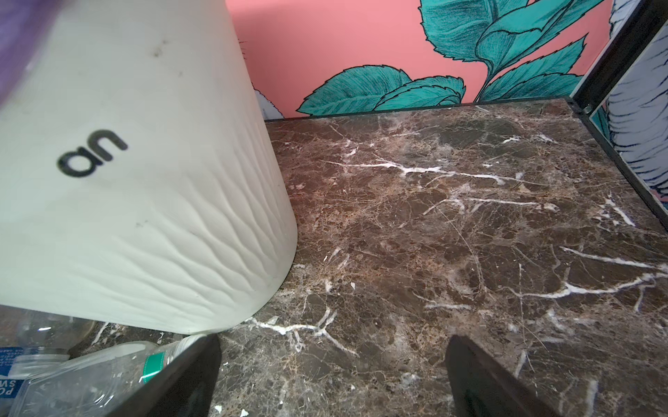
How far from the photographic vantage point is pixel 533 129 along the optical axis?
1.240 feet

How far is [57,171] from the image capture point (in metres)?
0.089

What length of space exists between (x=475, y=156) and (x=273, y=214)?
0.324 meters

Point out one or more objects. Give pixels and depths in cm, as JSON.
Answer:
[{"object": "dark brown marble counter", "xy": [469, 216], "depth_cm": 31.3}, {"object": "round cream-white ribbed plastic bin", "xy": [144, 216], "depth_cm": 12.2}]

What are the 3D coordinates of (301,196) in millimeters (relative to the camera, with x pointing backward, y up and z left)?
(-373, 29, 47)

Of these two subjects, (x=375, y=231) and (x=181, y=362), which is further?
(x=375, y=231)

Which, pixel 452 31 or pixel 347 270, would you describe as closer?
pixel 347 270

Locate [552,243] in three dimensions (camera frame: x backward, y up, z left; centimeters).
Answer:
(-27.9, -3.0, -26.4)

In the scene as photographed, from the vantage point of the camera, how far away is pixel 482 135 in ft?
1.268

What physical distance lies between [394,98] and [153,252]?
0.478 meters

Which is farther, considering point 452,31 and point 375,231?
point 452,31

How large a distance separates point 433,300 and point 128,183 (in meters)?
0.281

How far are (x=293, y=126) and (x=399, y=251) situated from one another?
316 millimetres

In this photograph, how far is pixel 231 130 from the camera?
0.500ft

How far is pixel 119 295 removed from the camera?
0.490 feet

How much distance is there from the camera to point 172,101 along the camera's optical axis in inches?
4.33

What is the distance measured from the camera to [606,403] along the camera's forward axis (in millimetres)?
201

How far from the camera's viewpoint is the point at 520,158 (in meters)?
0.352
